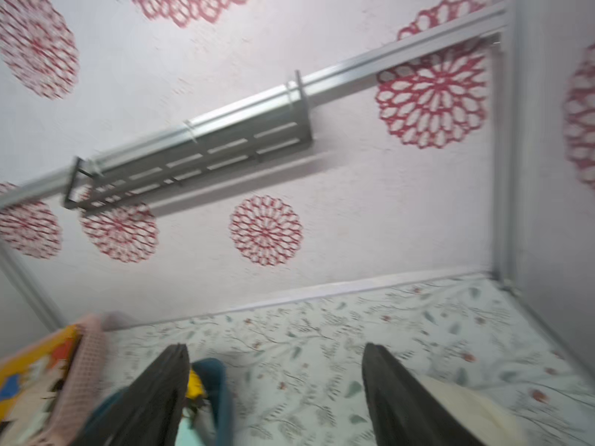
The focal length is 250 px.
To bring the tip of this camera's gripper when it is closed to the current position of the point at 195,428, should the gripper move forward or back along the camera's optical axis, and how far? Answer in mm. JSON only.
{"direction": "forward", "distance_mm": 245}

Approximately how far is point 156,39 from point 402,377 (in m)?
0.575

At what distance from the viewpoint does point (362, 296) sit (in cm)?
56.4

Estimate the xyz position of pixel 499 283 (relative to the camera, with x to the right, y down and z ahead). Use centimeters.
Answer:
(39.2, 11.0, 53.3)

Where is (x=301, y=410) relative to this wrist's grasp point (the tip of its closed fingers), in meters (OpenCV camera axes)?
(0.011, 0.219, 0.295)

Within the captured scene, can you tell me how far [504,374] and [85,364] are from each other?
2.517ft

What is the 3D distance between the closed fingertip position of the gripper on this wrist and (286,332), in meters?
0.466

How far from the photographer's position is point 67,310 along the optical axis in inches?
28.43

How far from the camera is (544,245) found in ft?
1.497

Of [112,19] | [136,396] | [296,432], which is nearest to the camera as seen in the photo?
[136,396]

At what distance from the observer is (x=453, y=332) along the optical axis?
0.445 metres

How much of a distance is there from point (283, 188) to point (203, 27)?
0.309 metres

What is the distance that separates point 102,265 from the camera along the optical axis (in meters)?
0.645

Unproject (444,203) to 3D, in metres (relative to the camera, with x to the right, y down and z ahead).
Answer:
(0.288, -0.038, 0.526)

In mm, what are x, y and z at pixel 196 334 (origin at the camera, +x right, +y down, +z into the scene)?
(-248, 252, 588)

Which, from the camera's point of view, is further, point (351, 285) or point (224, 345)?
point (351, 285)

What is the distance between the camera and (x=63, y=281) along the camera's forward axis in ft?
2.219

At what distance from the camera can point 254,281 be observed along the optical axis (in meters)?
0.635

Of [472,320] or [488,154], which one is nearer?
[472,320]

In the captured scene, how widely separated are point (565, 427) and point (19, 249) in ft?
3.780

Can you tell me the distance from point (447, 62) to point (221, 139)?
408 mm

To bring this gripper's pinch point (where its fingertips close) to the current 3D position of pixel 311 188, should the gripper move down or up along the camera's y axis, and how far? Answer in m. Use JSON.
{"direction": "up", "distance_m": 0.118}

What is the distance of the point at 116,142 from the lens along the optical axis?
19.79 inches

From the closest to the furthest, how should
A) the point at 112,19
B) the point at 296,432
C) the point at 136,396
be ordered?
the point at 136,396, the point at 296,432, the point at 112,19

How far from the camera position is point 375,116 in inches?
18.69

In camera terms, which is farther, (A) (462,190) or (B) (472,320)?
(A) (462,190)

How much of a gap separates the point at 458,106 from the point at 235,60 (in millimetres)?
402
